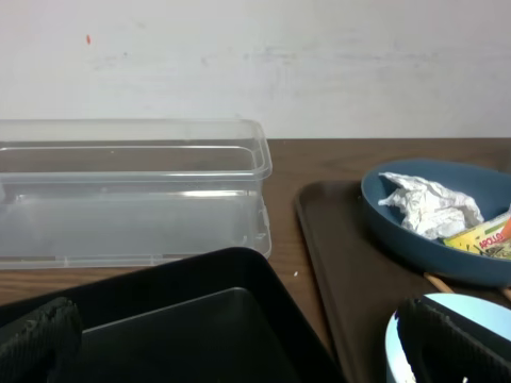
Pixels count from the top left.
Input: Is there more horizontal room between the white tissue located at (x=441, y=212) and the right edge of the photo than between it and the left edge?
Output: no
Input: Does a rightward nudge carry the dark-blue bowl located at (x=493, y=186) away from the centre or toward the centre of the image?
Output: away from the centre
